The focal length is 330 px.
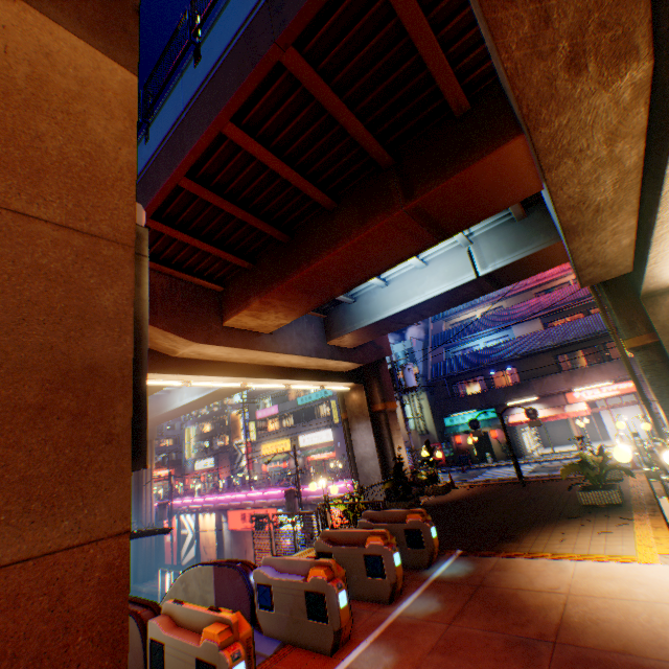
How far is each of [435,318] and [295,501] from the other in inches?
880

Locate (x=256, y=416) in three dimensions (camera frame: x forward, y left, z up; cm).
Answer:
(4594, 1069, -1127)

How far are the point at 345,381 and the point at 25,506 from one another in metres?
17.0

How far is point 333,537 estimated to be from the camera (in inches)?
305

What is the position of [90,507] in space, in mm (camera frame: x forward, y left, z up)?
(1456, 1062, -753)

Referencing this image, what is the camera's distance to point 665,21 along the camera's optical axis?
360 centimetres

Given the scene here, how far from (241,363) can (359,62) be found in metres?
10.3

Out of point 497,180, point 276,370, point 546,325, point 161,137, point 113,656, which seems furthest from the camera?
point 546,325

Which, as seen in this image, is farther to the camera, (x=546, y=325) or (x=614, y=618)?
(x=546, y=325)

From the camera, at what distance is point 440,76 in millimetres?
6098

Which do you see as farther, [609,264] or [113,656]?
[609,264]

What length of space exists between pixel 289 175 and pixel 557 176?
17.6ft

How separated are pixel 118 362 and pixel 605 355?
96.9 ft

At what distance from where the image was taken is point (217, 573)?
24.4ft

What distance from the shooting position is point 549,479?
15.1 m

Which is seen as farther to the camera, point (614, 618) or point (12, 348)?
point (614, 618)

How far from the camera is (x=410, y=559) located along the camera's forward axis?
8094mm

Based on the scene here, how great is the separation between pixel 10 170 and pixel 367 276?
8877mm

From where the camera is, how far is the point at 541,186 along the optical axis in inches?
295

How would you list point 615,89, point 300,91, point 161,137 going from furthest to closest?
1. point 161,137
2. point 300,91
3. point 615,89

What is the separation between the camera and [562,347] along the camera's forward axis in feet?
81.8

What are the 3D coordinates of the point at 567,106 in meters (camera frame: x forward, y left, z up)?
(4.61, -3.20, 3.15)

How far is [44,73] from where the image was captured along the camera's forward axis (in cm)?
195
